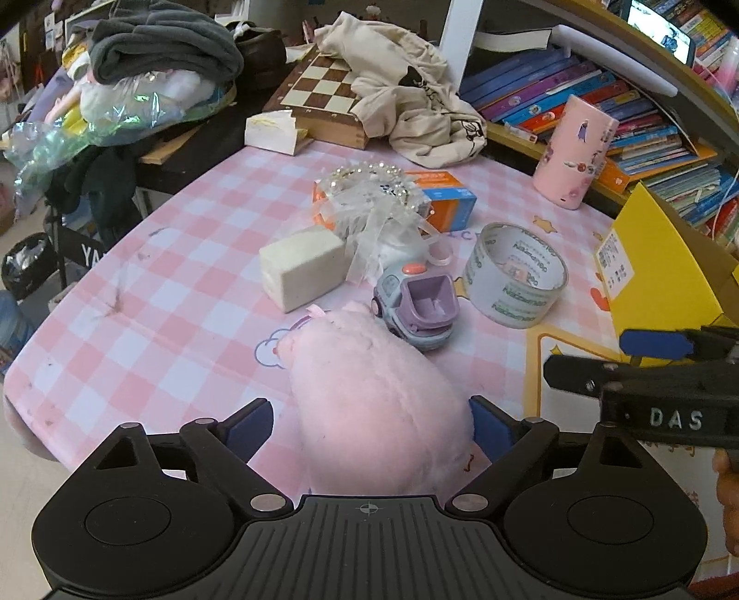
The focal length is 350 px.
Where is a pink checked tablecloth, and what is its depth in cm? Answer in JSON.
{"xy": [176, 296], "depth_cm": 23.1}
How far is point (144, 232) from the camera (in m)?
0.27
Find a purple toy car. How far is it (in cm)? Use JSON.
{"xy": [416, 305], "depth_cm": 22.4}
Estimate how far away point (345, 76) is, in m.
0.41
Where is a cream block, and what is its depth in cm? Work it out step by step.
Position in the image: (303, 268)
Edge pixels: (263, 286), (345, 245)
Size in pixels = sqrt((345 - 263)**2 + (286 - 245)**2) = 92 px
Actual size ~ 6.3 cm
Depth = focal length * actual size / size in pixels = 350 * 6.3 / 92 = 24.0 cm
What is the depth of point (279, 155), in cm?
38.8
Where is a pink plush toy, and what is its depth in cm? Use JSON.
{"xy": [374, 406], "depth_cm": 12.7}
